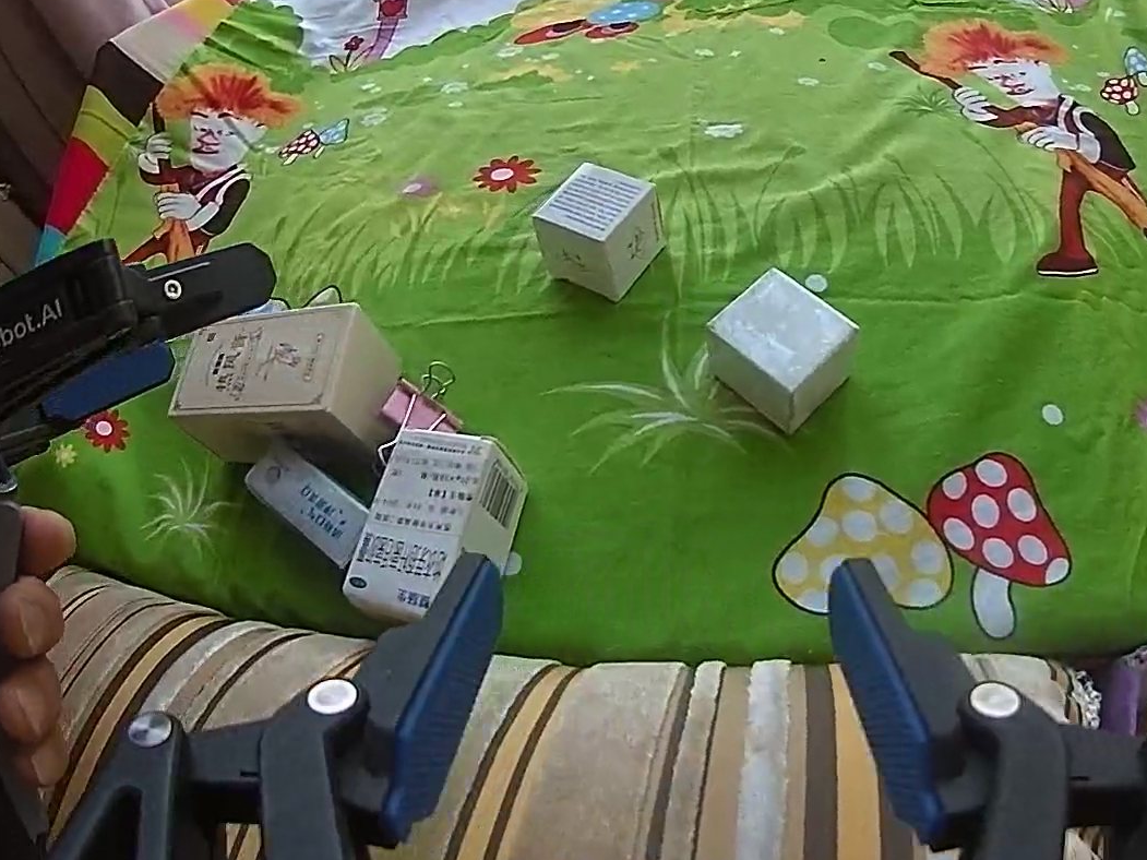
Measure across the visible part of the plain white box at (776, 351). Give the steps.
Real span ≈ 4.8 cm
Opposite edges: (740, 396), (819, 299)
Span in pixels = √((819 − 740)² + (396 − 299)²) = 125 px
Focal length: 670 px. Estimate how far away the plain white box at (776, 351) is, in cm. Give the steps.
Distance = focal length × real span / span in pixels = 670 × 4.8 / 125 = 25.7 cm
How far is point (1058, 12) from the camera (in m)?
0.414
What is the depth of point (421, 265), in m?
0.335
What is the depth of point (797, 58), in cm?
40.1
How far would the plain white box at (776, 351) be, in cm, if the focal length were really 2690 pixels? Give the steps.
Distance = focal length × real span / span in pixels = 2690 × 4.8 / 125 = 103.3 cm
